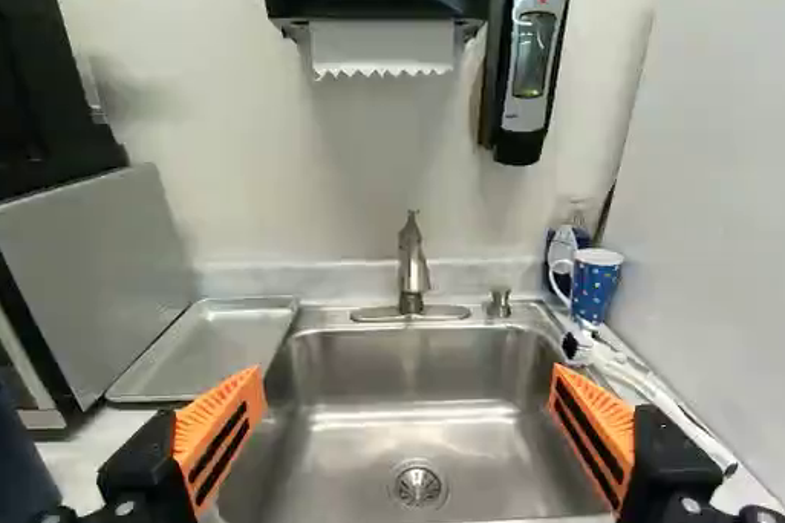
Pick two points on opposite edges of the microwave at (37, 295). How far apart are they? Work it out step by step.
Real size ≈ 27.8 cm
Endpoints: (17, 199), (65, 427)
Apparent size = sqrt((65 - 17)^2 + (427 - 199)^2) = 233 px
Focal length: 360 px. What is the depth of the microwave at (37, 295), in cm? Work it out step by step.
Distance from the camera = focal length * real size / apparent size = 360 * 27.8 / 233 = 43.0 cm
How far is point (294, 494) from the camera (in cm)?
60.4
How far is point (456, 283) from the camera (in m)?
0.799
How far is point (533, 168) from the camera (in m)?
0.719
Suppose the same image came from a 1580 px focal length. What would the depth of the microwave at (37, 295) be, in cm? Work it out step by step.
Distance from the camera = focal length * real size / apparent size = 1580 * 27.8 / 233 = 188.5 cm
